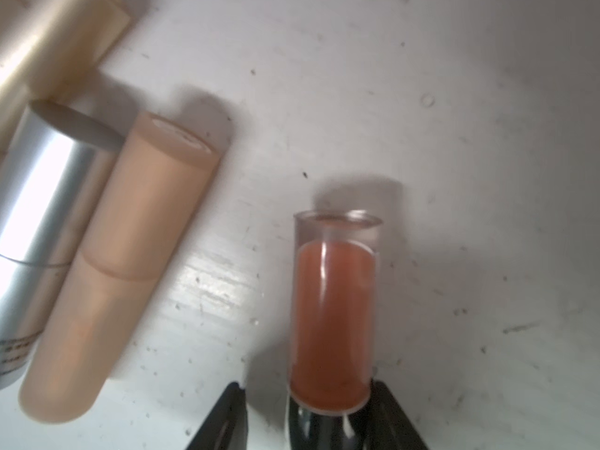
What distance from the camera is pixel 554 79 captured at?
0.259 feet

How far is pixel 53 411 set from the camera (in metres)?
0.087

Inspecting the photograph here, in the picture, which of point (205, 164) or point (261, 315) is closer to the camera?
point (205, 164)

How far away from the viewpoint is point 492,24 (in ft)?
0.254

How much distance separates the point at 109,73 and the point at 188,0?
0.092ft

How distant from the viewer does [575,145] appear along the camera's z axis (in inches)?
3.20

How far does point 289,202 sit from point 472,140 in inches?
2.02

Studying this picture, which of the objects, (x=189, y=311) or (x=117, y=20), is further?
(x=189, y=311)

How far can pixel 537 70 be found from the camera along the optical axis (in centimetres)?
7.9

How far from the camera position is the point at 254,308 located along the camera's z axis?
95mm

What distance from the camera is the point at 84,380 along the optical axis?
3.39 inches

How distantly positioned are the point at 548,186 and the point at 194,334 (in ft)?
0.356

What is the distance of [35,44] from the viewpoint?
0.070 metres

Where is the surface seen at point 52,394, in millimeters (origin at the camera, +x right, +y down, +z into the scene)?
(-67, 43, 86)

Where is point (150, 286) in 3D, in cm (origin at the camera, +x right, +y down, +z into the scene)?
(-3.9, 1.5, 8.2)

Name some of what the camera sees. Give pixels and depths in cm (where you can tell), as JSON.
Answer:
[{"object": "beige lipstick", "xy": [124, 271], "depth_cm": 7.8}, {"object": "clear cap", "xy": [333, 310]}]

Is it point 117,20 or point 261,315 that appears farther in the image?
point 261,315

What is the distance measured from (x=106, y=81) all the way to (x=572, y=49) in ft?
0.397
